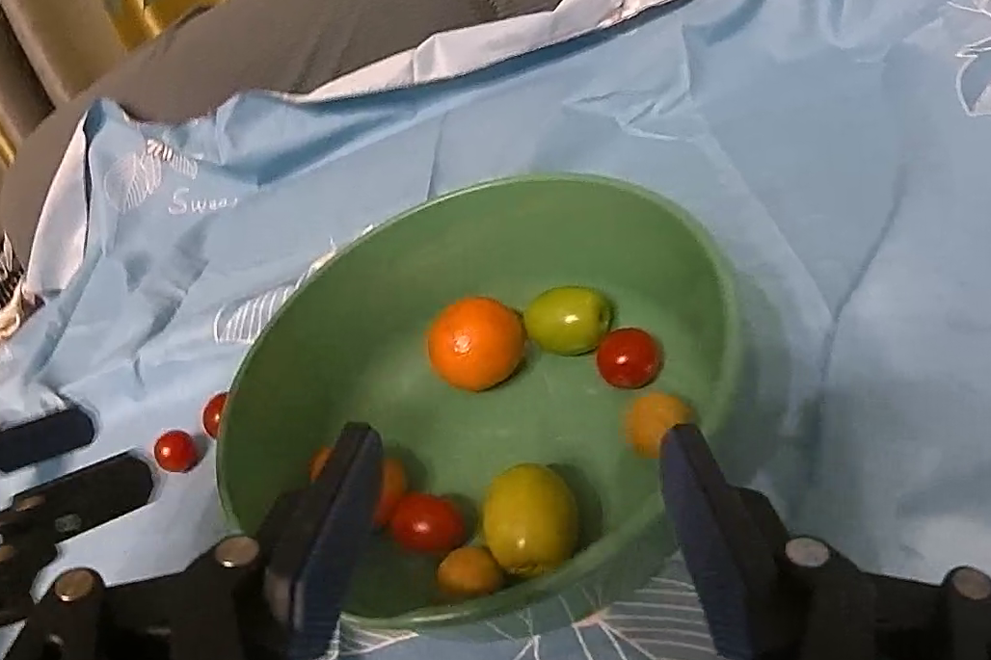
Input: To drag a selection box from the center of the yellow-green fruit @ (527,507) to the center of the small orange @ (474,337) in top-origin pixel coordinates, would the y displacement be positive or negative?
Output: Negative.
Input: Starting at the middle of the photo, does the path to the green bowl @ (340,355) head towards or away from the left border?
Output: Towards.
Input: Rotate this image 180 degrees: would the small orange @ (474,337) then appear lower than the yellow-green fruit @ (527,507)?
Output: Yes.
